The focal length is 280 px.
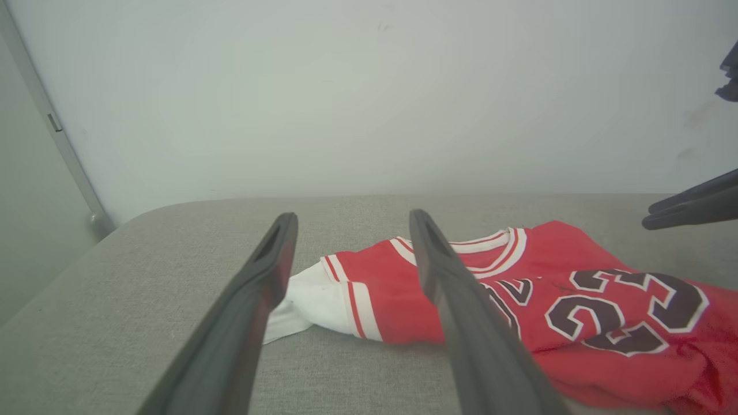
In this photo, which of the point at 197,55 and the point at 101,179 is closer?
the point at 197,55

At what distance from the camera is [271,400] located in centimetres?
19.0

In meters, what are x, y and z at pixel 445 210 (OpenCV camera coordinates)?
(0.113, 0.016, 0.413)

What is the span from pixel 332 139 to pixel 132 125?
0.403 m

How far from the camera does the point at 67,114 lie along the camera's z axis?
533 mm

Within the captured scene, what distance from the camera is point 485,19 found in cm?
49.5

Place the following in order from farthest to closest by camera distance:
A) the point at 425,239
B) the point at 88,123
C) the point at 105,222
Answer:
the point at 105,222 → the point at 88,123 → the point at 425,239

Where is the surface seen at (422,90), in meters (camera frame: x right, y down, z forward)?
(0.106, -0.212, 0.546)

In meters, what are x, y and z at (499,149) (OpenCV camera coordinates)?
(0.286, -0.110, 0.611)

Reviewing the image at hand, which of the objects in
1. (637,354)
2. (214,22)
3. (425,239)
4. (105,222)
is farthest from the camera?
(105,222)

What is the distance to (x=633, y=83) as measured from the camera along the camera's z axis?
0.559 metres

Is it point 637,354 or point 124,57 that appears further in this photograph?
point 124,57

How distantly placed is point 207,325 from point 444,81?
1.880 feet

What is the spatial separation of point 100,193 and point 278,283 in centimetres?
79.9

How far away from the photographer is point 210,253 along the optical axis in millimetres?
327

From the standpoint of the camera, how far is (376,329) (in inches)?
7.91

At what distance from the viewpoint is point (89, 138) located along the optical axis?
0.558 meters

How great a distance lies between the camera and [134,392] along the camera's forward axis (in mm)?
193

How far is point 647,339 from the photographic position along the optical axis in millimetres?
179

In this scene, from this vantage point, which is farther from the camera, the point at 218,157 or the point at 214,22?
the point at 218,157

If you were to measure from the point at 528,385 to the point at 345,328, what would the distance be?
6.77 inches

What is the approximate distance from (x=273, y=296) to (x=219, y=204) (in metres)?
0.428

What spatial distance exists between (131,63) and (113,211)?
35.7 centimetres
